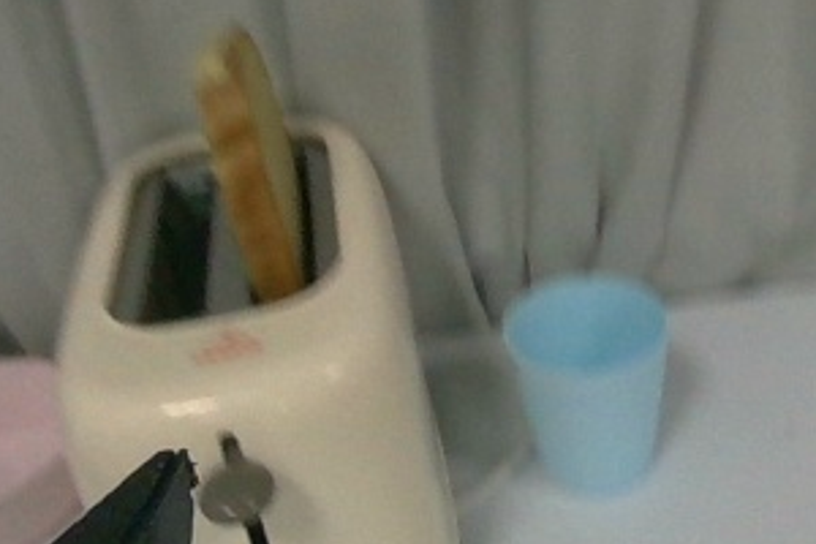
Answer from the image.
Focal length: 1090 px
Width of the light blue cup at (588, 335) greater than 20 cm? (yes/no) No.
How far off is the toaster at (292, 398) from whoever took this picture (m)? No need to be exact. Depth: 0.36 m.
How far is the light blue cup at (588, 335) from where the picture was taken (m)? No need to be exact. It's roughly 0.53 m from the lens.
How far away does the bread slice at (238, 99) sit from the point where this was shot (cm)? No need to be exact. 40 cm from the camera.
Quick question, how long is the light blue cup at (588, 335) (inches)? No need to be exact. It's about 4 in long.
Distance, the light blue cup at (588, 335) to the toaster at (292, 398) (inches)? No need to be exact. It's about 8 in.
